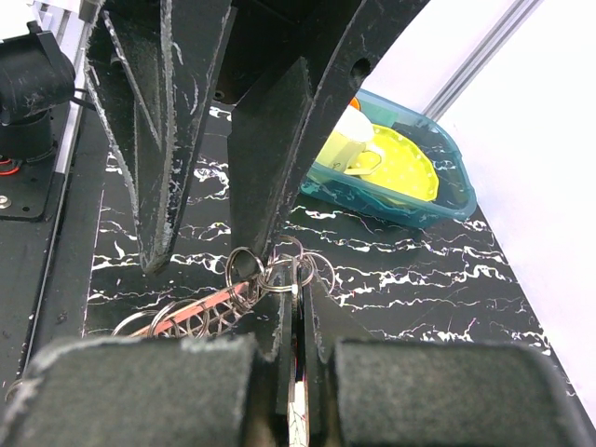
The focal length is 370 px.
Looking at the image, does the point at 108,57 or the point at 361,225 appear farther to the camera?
the point at 361,225

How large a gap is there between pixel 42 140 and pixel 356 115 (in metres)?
0.403

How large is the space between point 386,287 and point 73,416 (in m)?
0.535

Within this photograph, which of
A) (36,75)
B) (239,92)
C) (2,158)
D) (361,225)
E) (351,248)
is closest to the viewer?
(239,92)

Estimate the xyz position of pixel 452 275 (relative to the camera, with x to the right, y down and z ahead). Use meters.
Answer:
(0.254, 0.081, 0.614)

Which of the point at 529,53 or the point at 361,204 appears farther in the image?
the point at 529,53

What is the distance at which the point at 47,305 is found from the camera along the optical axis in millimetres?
351

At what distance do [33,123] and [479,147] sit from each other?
78.3cm

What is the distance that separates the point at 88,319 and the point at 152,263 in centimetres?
30.4

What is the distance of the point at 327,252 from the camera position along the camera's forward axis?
1.733 ft

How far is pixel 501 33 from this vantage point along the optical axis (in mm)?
720

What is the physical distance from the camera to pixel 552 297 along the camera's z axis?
2.053 feet

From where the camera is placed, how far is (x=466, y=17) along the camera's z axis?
70.2 centimetres

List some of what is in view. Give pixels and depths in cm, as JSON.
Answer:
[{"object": "thin silvery key", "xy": [296, 296], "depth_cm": 11.5}]

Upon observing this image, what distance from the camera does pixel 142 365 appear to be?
0.033 metres

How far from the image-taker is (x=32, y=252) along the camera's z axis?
1.205 ft

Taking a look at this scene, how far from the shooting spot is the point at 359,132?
1.729ft

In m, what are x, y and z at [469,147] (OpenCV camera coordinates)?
(0.374, -0.178, 0.807)
